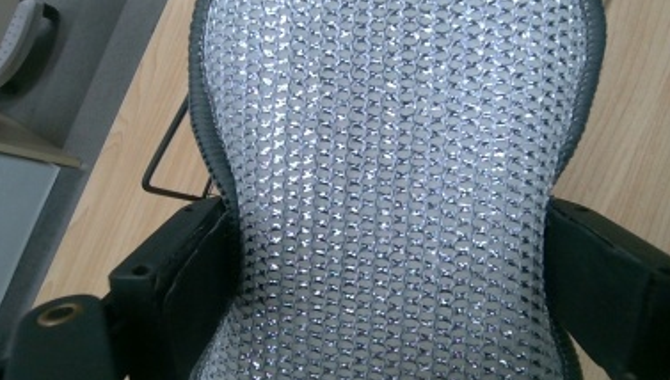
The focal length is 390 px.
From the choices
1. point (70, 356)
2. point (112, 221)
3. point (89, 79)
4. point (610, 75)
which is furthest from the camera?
point (89, 79)

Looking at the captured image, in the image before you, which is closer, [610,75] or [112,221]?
[610,75]

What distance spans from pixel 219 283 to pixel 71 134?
1483 millimetres

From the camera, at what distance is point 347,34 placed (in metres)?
0.083

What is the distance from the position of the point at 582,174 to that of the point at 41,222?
57.81 inches

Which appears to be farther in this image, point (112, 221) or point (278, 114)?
point (112, 221)

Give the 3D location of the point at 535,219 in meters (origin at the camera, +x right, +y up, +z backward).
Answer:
(0.044, -0.006, -0.083)

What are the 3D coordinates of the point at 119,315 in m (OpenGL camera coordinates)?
(-0.035, -0.020, -0.062)

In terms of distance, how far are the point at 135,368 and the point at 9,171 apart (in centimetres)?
137.9

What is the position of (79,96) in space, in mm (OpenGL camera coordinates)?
(-858, 313, -1295)

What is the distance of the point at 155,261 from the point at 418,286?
0.053 meters

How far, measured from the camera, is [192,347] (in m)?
0.071

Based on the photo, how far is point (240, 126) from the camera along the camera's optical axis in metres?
0.087

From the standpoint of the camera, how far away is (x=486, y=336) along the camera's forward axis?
83 millimetres

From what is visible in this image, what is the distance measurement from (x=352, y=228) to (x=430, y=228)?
17mm

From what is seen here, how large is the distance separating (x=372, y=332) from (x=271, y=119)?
0.052 metres

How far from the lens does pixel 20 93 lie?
1.427 metres

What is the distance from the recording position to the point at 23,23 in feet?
4.389

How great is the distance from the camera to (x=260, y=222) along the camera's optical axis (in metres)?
0.086

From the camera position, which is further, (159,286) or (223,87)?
(223,87)

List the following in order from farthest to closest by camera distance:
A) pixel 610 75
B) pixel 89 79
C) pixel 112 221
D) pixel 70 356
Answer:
pixel 89 79, pixel 112 221, pixel 610 75, pixel 70 356

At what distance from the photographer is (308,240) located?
0.085 meters

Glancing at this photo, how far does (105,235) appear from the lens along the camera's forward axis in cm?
37.9
